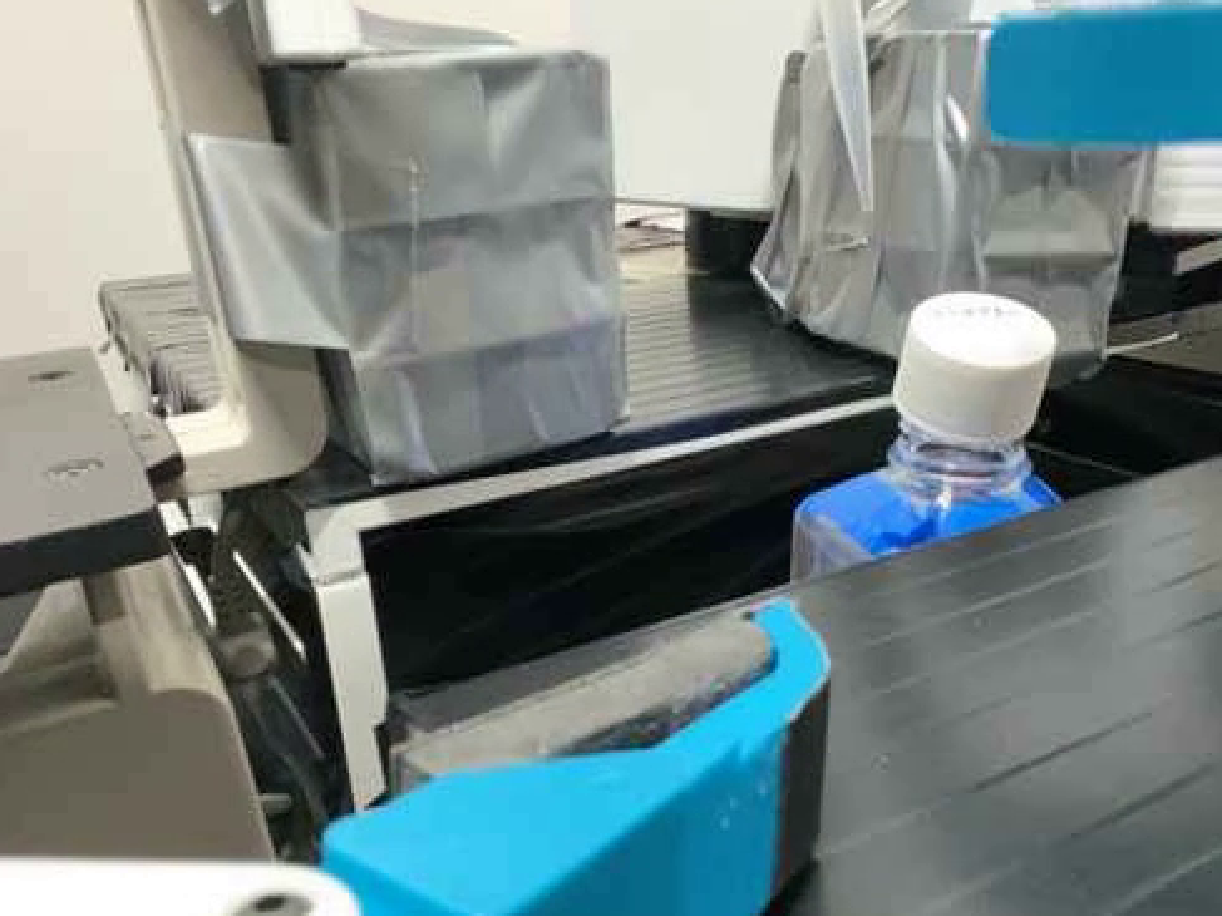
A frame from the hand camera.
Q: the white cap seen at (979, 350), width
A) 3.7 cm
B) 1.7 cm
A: A
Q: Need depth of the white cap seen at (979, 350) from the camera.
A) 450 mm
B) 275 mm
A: B
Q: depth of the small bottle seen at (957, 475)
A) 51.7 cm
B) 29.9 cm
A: B
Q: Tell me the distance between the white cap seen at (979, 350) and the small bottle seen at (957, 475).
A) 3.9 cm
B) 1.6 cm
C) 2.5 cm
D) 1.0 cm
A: A
